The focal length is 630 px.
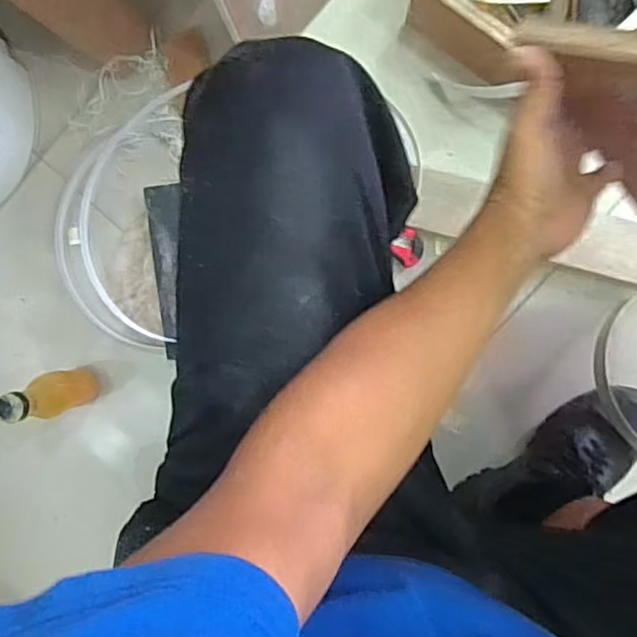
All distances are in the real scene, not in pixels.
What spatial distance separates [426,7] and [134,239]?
1.442ft

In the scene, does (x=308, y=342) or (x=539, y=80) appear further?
(x=539, y=80)

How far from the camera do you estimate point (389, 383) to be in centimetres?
36.5

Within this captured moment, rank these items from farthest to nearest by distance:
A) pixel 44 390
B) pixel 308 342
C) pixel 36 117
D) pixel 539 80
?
pixel 36 117 > pixel 44 390 > pixel 539 80 > pixel 308 342

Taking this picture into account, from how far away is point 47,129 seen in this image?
81.6cm

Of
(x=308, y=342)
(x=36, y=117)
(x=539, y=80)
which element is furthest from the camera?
(x=36, y=117)

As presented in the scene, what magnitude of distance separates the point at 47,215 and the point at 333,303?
552mm

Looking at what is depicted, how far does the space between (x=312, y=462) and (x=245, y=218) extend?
0.156m

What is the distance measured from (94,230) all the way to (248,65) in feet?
1.596

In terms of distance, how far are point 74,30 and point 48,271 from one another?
0.986 ft

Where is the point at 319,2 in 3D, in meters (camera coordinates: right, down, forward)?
(-0.004, -0.383, 0.798)

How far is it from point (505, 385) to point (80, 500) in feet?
1.898

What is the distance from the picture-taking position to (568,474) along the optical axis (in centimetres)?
71.2

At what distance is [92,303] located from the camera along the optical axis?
0.811 metres

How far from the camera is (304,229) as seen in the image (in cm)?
39.1

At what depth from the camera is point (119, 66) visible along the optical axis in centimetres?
78.0

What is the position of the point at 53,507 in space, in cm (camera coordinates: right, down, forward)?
(-35.6, 25.3, 79.3)

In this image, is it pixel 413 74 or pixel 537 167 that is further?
pixel 413 74

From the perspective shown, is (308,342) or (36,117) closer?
(308,342)

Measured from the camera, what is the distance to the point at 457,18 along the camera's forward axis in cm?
74.0

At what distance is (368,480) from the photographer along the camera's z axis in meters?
0.347

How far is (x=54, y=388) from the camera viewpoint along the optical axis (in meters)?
0.697

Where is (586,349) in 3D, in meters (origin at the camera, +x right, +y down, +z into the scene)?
(0.328, 0.042, 0.815)
